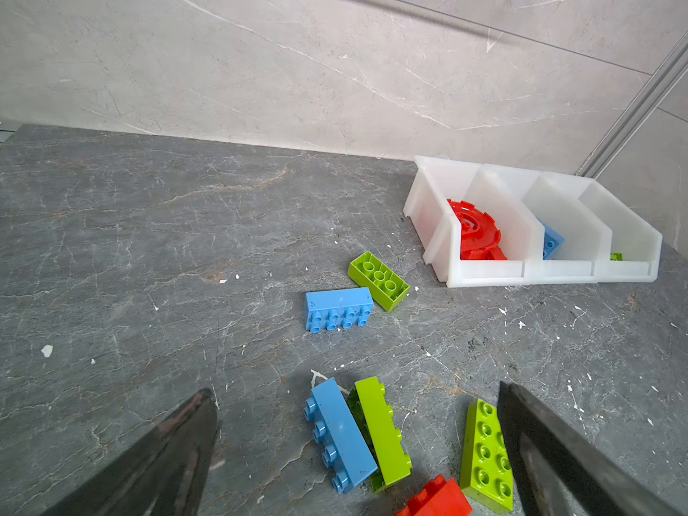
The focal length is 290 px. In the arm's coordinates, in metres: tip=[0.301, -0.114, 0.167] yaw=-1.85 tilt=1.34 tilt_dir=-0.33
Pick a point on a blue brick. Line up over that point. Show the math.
Blue brick: pixel (345, 456)
Spot straight below the gripper: (312, 512)
Offset right in the picture ≈ 0.016 m
Offset up in the picture ≈ 0.022 m
Picture right, in the arm's axes = (cos(yaw), sin(yaw)) = (cos(-1.85), sin(-1.85)) = (-0.276, -0.961)
Picture up, in the arm's axes = (-sin(yaw), cos(yaw)) = (0.961, -0.276)
Move = offset right · picture right + offset up · picture up = 0.016 · (-0.276, -0.961) + 0.022 · (0.961, -0.276) = (0.017, -0.021) m
Target = tip + move = (0.301, -0.114) + (0.017, -0.021) = (0.318, -0.135) m
Length of the move = √(0.017² + (-0.021)²) = 0.027 m
Lined up already (within 0.02 m)? 0.027 ≥ 0.02, so no
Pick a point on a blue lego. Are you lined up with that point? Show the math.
Blue lego: pixel (334, 307)
Spot straight below the gripper: (312, 512)
Offset right in the picture ≈ 0.002 m
Offset up in the picture ≈ 0.131 m
Picture right, in the arm's axes = (cos(yaw), sin(yaw)) = (cos(-1.85), sin(-1.85)) = (-0.276, -0.961)
Picture up, in the arm's axes = (-sin(yaw), cos(yaw)) = (0.961, -0.276)
Move = offset right · picture right + offset up · picture up = 0.002 · (-0.276, -0.961) + 0.131 · (0.961, -0.276) = (0.125, -0.038) m
Target = tip + move = (0.301, -0.114) + (0.125, -0.038) = (0.426, -0.152) m
Length of the move = √(0.125² + (-0.038)²) = 0.131 m
Lined up (within 0.02 m)? 0.131 ≥ 0.02, so no
